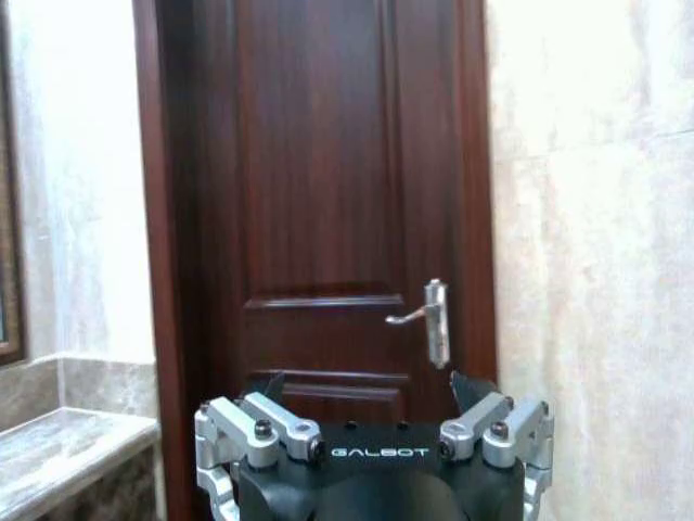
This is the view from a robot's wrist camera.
Query: So how far is the spot at pixel 346,383 from the spot at pixel 660,370? Report lengths in cm.
Result: about 59.5 cm
Query: So how far is the spot at pixel 567,320 from the spot at pixel 280,154? Report lengths in cm.
Result: about 68.5 cm
Query: So how far is the spot at pixel 285,163 from the spot at pixel 48,385? Report lengths in cm.
Result: about 82.5 cm
Query: what depth is the spot at pixel 567,320 at
Report lengths in cm.
Result: about 61.1 cm
Query: How far away does the spot at pixel 280,154 sit from the point where this was shot? Report lengths in cm.
Result: about 89.8 cm
Query: Which of the spot at pixel 346,383 and the spot at pixel 48,385 is at the greater distance from the camera?
Result: the spot at pixel 48,385
